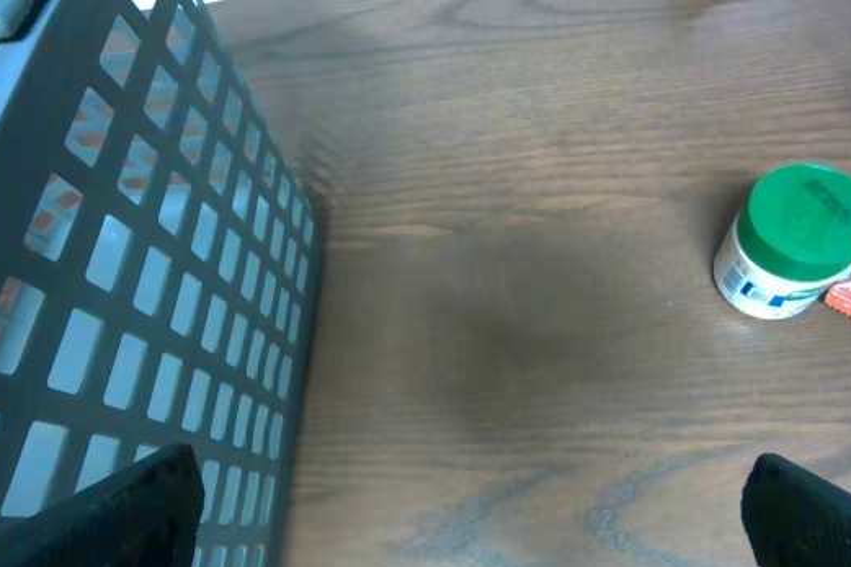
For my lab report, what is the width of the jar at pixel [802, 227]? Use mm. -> 66 millimetres.
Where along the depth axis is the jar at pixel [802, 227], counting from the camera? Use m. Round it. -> 0.29 metres.
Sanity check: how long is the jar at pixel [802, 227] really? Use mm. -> 99 millimetres.
